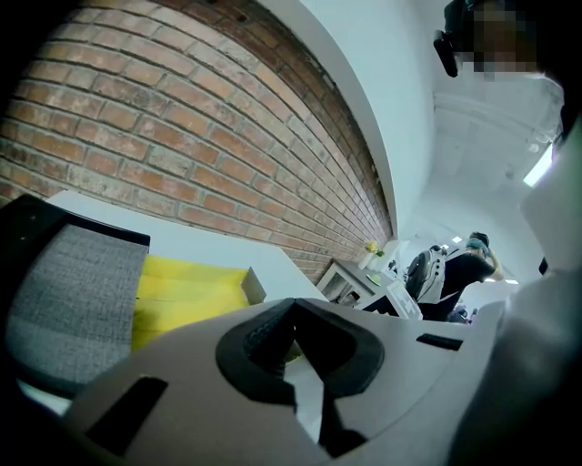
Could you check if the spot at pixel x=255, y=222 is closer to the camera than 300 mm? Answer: no
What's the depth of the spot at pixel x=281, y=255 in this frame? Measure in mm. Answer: Around 562 mm.
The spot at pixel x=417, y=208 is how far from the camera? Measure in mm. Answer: Depth: 1986 mm.
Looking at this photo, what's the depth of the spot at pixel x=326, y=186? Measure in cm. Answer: About 62.5 cm.
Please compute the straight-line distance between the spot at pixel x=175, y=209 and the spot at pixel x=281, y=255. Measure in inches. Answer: roughly 16.0 in
